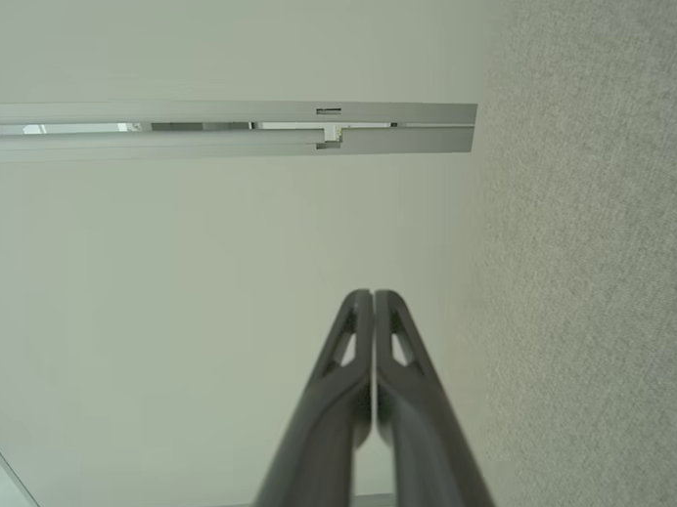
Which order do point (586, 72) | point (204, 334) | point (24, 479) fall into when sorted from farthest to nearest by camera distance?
point (24, 479) > point (204, 334) > point (586, 72)

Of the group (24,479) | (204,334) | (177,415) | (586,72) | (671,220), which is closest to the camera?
(671,220)

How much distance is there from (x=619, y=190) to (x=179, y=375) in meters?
0.926

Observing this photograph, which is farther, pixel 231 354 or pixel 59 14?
pixel 231 354

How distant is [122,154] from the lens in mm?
723

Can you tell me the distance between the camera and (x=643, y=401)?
183 millimetres

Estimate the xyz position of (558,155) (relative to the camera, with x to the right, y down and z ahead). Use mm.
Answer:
(112, -50, 244)

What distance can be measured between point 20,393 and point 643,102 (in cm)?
115.7

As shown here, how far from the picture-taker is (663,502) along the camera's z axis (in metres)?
0.173

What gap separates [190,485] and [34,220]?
0.737 metres

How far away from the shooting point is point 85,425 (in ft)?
3.418

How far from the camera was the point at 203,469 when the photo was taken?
113.7cm

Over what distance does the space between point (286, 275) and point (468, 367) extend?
48.8 cm

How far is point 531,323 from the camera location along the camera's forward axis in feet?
0.902

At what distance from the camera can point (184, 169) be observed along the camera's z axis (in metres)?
0.736

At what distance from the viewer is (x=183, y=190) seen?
0.754m

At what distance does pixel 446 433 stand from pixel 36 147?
80.7cm

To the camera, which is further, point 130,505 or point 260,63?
point 130,505

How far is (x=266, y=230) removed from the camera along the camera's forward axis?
31.30 inches

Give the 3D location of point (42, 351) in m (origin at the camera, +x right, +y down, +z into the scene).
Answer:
(-0.559, 0.186, 0.924)

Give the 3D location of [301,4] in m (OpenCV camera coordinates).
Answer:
(-0.046, -0.315, 0.618)

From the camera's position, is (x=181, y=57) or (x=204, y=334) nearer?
(x=181, y=57)

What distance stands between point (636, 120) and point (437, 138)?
1.794 feet
